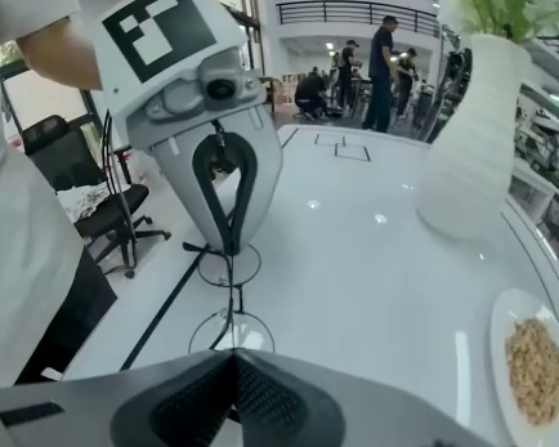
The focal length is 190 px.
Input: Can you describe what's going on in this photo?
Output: A gripper is held over a glossy white table with black line markings, a white vase of greenery and a plate of food, while several people stand or crouch in the room behind.
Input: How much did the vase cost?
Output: The photo gives no way to tell its price.
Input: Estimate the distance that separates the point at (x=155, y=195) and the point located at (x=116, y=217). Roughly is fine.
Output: 1105 millimeters.
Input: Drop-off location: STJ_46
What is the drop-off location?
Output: STJ_46
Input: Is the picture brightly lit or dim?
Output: It's brightly lit, with light reflecting off the glossy white tabletop.
